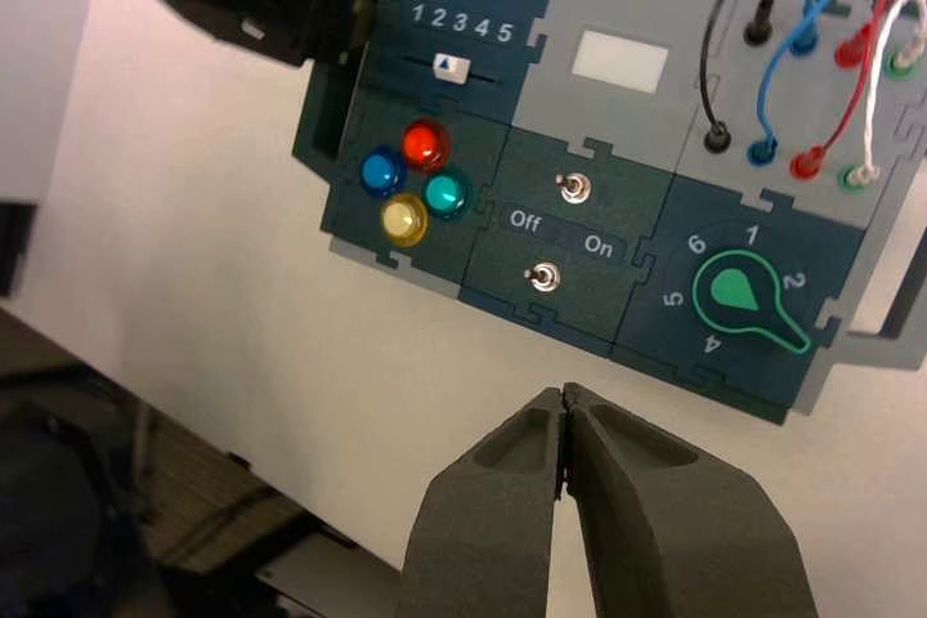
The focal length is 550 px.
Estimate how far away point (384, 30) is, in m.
0.35
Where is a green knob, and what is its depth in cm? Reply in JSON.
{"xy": [748, 296], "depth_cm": 27.4}
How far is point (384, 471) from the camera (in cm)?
45.2
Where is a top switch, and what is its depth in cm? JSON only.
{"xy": [574, 191], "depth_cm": 31.7}
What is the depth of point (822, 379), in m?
0.28
